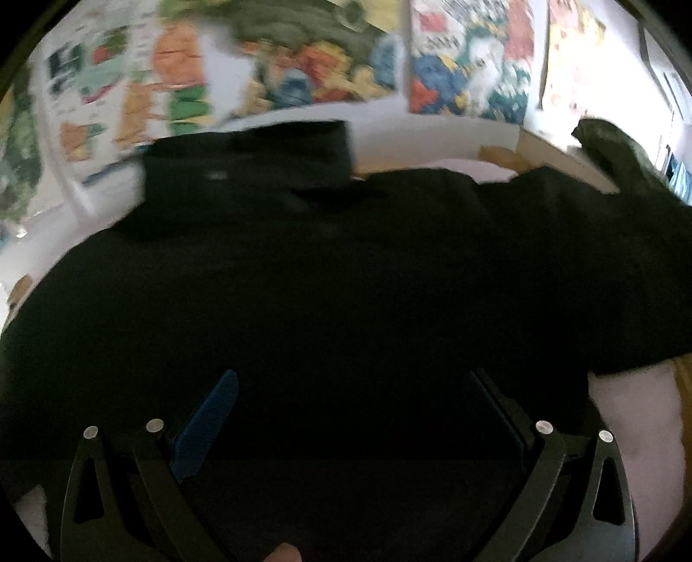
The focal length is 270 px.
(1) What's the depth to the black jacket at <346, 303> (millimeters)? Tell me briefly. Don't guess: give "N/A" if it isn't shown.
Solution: The black jacket at <346, 303> sits 189 millimeters from the camera.
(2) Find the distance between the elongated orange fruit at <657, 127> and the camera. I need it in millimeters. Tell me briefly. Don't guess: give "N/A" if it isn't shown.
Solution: N/A
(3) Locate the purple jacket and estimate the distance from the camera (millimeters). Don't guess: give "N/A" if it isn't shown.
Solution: N/A
